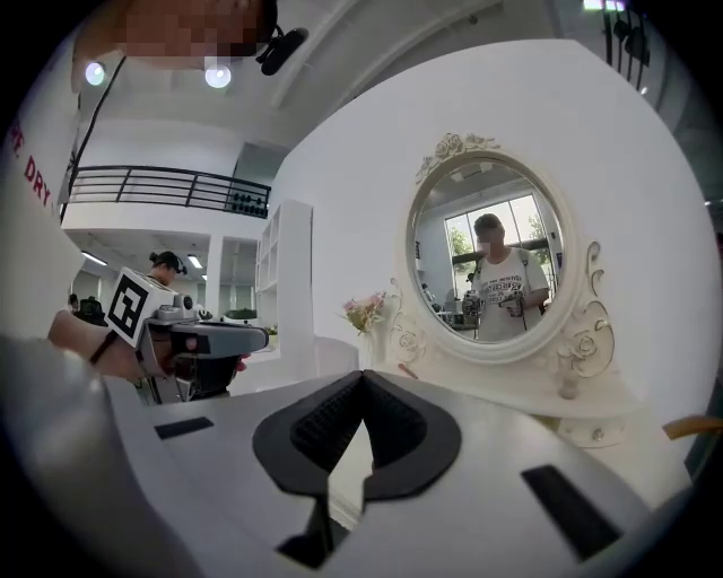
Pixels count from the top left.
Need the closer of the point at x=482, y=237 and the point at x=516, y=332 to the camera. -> point at x=516, y=332
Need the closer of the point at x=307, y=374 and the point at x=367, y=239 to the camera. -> point at x=367, y=239
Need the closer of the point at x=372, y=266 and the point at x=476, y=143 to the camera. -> point at x=476, y=143
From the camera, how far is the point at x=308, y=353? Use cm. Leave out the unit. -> 115.4
